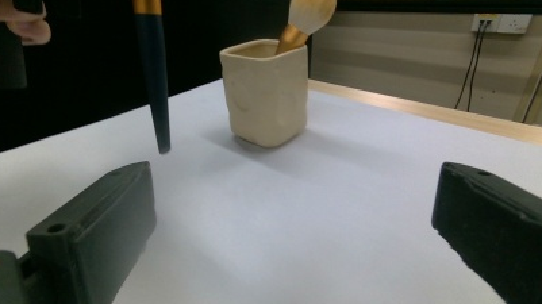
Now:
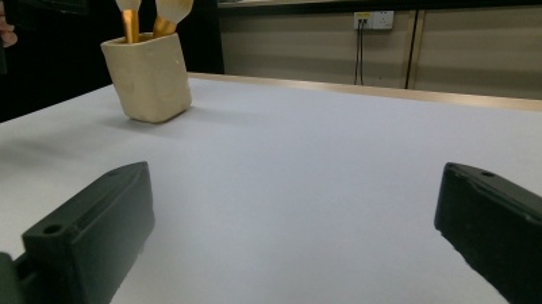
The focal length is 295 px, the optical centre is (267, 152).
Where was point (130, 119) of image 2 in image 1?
[236, 136]
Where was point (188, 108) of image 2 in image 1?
[302, 131]
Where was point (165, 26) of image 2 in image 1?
[296, 37]
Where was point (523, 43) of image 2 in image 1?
out of view
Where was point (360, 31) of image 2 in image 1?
[480, 34]
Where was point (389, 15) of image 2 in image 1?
[525, 17]
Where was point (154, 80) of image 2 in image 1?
[275, 101]
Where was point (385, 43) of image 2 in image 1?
[511, 51]
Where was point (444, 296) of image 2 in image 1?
out of view
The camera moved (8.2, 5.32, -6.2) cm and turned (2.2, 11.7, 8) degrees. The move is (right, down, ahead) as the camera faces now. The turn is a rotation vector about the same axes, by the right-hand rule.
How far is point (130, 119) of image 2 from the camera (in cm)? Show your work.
Match in image 1: (236, 136)
Lens distortion: small
Corrected for the turn = (236, 136) rotated by (-2.2, -11.7, -8) degrees = (172, 156)
Shift in x = 172 - 130 = 42 px
Pixels from centre = 172 - 267 = -95 px
Depth = (focal length · move right - pixels from centre · move ahead) / shift = (295 · 8.2 - (-95) · (-6.2)) / 42 = (2419 - 589) / 42 = 1830 / 42 = 43.6 cm
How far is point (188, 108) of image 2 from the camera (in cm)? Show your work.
Match in image 1: (302, 131)
Lens distortion: small
Corrected for the turn = (302, 131) rotated by (-2.2, -11.7, -8) degrees = (239, 142)
Shift in x = 239 - 188 = 51 px
Pixels from centre = 239 - 267 = -28 px
Depth = (focal length · move right - pixels from centre · move ahead) / shift = (295 · 8.2 - (-28) · (-6.2)) / 51 = (2419 - 173.6) / 51 = 2245.4 / 51 = 44.0 cm
